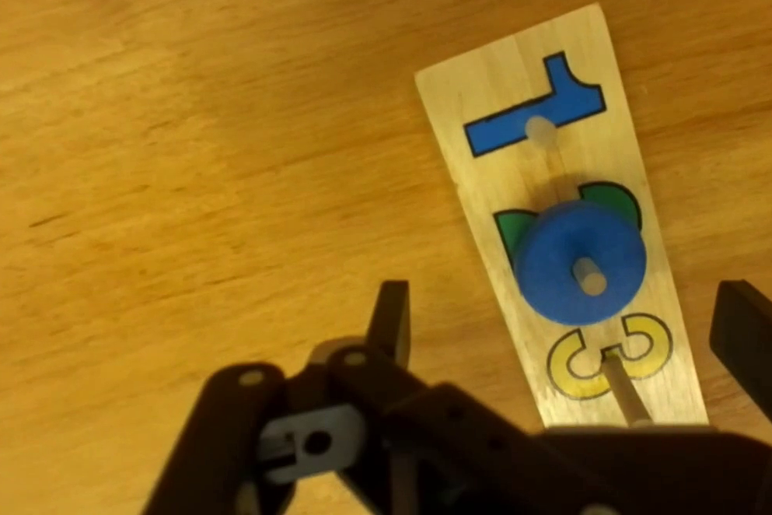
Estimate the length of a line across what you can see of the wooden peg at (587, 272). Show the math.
Actual span ≈ 1.1 cm
Edges: (581, 259), (599, 295)
Span in pixels = √((599 - 581)² + (295 - 259)²) = 40 px
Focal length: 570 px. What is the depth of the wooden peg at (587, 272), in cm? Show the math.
Distance from the camera = focal length × actual span / span in pixels = 570 × 1.1 / 40 = 15.7 cm
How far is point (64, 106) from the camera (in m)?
0.158
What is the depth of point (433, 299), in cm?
18.0
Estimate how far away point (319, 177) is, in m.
0.167
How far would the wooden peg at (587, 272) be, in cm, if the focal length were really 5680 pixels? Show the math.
Distance from the camera = focal length × actual span / span in pixels = 5680 × 1.1 / 40 = 156.2 cm
